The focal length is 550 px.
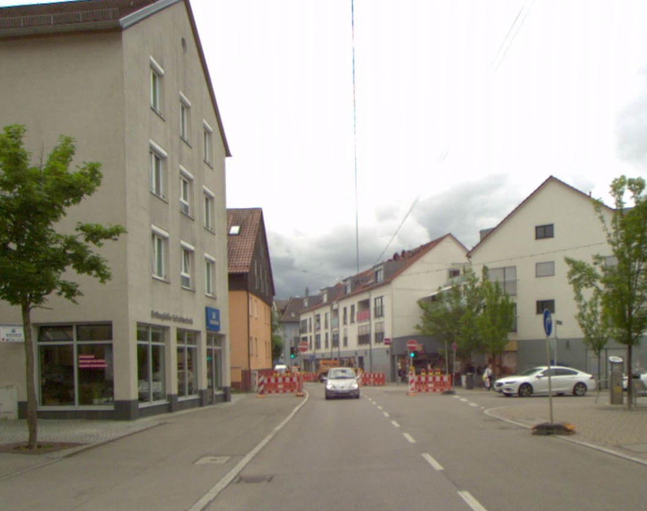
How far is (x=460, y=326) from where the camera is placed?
40424mm

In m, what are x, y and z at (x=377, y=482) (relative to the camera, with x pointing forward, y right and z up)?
(8.14, 0.85, -3.53)

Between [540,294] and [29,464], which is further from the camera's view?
[540,294]

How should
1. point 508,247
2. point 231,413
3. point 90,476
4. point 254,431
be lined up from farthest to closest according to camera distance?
point 508,247 → point 231,413 → point 254,431 → point 90,476

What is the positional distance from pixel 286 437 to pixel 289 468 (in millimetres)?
4164

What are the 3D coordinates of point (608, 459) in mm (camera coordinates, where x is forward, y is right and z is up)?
(9329, 5254, -3678)

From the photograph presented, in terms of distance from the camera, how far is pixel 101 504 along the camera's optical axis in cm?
675

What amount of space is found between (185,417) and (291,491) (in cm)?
1137

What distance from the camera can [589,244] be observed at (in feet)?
128

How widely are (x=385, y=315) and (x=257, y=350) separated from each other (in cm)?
2326

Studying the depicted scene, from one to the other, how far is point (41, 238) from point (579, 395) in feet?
76.1

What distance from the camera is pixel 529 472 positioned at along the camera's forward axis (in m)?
8.47

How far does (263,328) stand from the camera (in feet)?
138

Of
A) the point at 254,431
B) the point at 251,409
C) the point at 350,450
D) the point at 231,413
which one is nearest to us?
the point at 350,450

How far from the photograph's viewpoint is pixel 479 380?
37.6 meters

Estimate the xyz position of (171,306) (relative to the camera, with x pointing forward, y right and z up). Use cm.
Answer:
(1908, -506, -178)

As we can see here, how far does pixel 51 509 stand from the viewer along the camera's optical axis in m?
6.51

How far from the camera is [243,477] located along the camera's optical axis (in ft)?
27.5

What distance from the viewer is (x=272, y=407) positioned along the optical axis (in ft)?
70.5

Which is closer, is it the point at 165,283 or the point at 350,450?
the point at 350,450

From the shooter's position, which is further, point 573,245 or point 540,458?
point 573,245

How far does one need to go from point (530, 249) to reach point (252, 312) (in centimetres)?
2111

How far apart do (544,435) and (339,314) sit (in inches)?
2522
